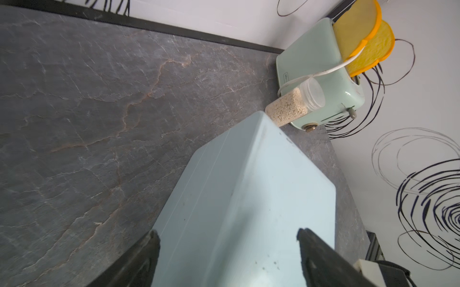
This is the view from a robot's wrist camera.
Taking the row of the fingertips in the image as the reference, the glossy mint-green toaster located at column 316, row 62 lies above it.
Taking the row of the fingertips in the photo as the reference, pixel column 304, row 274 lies below it.
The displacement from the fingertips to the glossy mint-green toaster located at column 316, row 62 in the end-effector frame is 20.8 cm right, 8.0 cm up and 35.9 cm forward.
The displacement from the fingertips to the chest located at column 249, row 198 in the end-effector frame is 1.4 cm right, 0.6 cm up and 2.2 cm forward.
